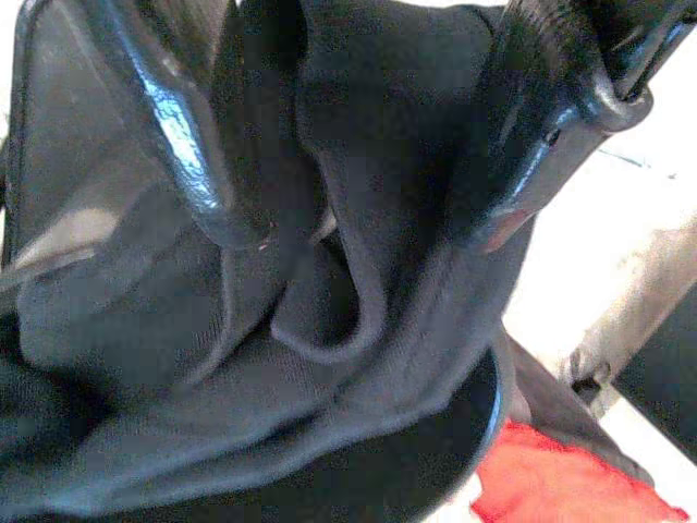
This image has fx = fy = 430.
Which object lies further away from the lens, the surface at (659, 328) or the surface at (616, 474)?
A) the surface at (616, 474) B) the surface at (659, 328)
B
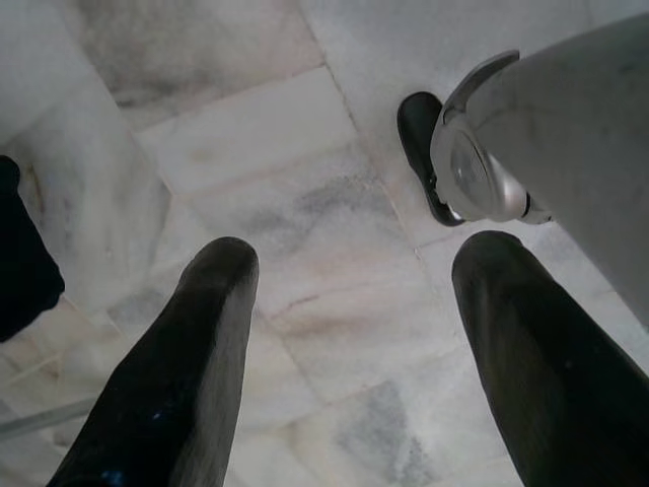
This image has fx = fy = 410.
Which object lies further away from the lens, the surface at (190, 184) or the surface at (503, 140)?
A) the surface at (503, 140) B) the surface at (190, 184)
B
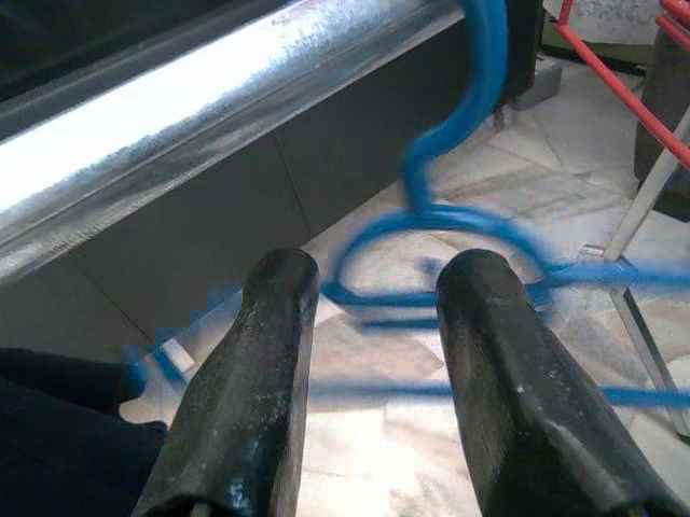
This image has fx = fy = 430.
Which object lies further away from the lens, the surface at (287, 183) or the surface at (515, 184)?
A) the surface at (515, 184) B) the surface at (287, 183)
A
